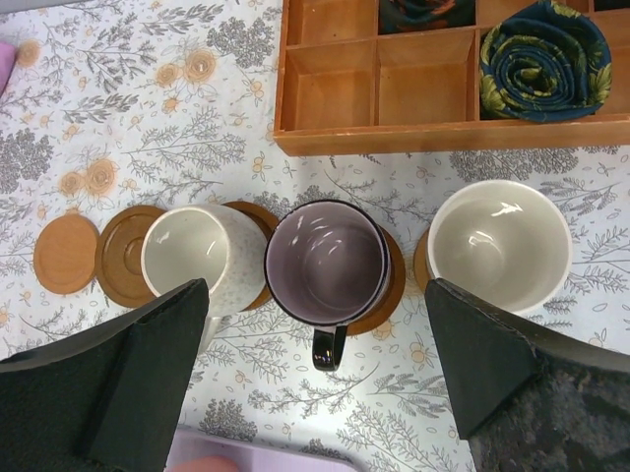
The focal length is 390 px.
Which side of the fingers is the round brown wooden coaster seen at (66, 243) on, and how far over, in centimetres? Roughly 28.5 centimetres to the left.
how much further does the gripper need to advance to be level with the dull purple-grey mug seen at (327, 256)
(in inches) 5.3 inches along the approach axis.
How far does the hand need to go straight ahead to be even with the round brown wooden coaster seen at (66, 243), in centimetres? About 19.2 centimetres.
